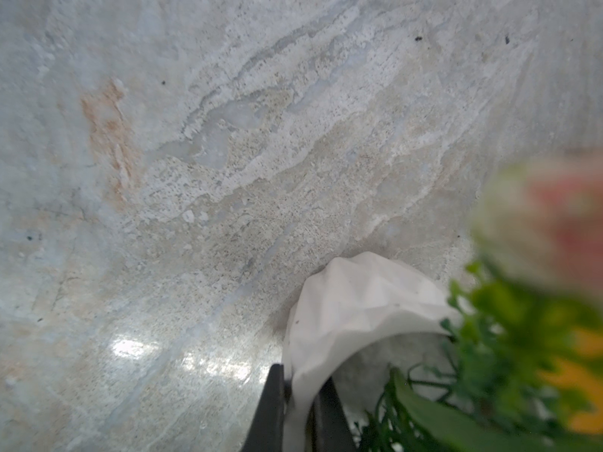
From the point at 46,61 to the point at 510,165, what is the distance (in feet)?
0.954

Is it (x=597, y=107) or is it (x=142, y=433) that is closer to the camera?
(x=142, y=433)

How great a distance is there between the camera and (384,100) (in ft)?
0.539

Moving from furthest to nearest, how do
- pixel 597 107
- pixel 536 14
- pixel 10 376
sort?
1. pixel 597 107
2. pixel 536 14
3. pixel 10 376

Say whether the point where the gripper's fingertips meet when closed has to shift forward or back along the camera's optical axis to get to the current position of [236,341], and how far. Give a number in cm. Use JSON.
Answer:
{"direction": "forward", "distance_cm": 5.0}

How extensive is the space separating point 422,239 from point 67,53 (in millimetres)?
219

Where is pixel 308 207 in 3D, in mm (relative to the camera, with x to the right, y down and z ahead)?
(4, -10, 153)

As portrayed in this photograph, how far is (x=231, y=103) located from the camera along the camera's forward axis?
13.7cm

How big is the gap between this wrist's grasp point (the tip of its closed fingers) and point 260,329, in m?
0.059

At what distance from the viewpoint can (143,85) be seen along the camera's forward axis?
12.5 cm

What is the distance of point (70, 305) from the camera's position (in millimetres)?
120

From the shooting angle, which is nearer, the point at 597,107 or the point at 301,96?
the point at 301,96

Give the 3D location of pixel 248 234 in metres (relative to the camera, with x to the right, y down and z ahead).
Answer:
(-0.031, 0.005, 0.143)

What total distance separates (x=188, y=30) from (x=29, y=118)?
0.082 meters

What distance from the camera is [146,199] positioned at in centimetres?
12.7

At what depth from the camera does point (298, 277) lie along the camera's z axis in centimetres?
15.3

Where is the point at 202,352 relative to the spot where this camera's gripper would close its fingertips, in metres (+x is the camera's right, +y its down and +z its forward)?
(-0.054, 0.014, 0.045)

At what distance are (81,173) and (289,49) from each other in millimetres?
123

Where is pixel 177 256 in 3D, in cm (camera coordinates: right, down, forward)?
(-6.6, 1.5, 13.3)

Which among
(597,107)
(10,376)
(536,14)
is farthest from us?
(597,107)

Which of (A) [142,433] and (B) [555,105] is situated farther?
(B) [555,105]

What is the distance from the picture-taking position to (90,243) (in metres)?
0.121

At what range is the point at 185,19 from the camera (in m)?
0.129

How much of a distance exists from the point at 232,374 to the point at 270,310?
0.132 ft

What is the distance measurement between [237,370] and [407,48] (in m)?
0.216

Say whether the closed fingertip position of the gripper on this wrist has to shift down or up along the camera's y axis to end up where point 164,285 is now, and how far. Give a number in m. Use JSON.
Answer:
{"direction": "up", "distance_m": 0.022}

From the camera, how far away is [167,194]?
0.130 metres
